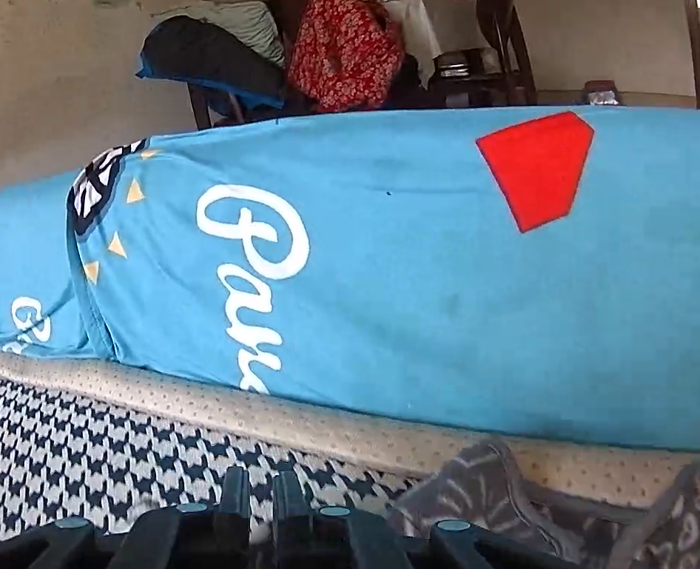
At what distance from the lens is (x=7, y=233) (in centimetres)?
47.6

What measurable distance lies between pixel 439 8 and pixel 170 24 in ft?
3.423

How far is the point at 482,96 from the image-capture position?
7.727 feet

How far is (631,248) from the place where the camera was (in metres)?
0.243

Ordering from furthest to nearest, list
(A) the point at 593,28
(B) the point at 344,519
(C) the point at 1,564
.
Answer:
(A) the point at 593,28
(B) the point at 344,519
(C) the point at 1,564

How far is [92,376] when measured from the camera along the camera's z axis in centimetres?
40.6

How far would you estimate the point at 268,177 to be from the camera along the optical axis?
1.080 feet

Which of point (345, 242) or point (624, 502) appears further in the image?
point (345, 242)

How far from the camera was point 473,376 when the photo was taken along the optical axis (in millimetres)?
291

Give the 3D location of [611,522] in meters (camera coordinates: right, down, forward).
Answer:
(0.126, 0.104, 0.219)

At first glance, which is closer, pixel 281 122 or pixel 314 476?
pixel 314 476

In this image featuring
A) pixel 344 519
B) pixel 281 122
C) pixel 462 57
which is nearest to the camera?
pixel 344 519

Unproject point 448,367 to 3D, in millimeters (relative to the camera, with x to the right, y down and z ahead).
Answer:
(55, 44, 297)

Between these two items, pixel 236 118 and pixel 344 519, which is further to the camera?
pixel 236 118

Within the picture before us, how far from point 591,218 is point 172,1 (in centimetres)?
244.8

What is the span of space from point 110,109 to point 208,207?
1.929 m

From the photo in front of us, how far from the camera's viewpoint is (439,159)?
28.5 cm

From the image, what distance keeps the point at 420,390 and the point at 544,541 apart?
12.3 centimetres

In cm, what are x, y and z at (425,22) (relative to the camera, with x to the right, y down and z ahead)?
(31.5, -99.7, 192.7)

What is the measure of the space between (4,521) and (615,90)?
4220 millimetres

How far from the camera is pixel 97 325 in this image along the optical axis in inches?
16.24

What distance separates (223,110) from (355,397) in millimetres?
1962

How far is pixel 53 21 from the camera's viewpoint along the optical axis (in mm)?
1718
